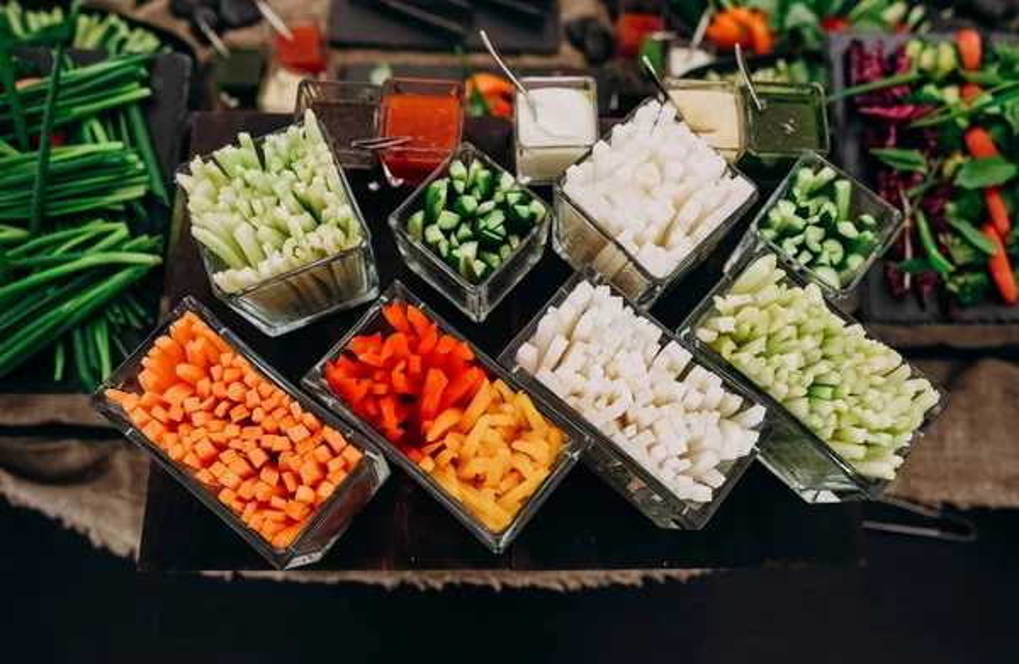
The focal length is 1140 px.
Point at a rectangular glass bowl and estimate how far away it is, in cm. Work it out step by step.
Position in the image: (321, 518)
Edge pixels: (128, 359), (349, 522)
Span in the image = √((349 − 128)² + (522 − 359)²) = 275 px
True span ≈ 17.3 cm
Depth = focal length × true span / span in the image = 1140 × 17.3 / 275 = 71.7 cm
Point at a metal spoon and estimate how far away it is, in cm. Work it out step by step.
Position in the image: (508, 72)
Edge pixels: (478, 31), (537, 116)
Span in the image = √((537 − 478)² + (116 − 31)²) = 103 px
True span ≈ 7.3 cm
Depth = focal length × true span / span in the image = 1140 × 7.3 / 103 = 80.8 cm
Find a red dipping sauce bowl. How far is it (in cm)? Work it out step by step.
Position in the image: (422, 126)
Edge pixels: (403, 185), (433, 80)
Span in the image = √((433 − 403)² + (185 − 80)²) = 109 px
True span ≈ 8.0 cm
Depth = focal length × true span / span in the image = 1140 × 8.0 / 109 = 83.7 cm
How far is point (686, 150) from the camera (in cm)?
77.7
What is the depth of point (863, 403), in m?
0.727
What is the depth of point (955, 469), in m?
1.005
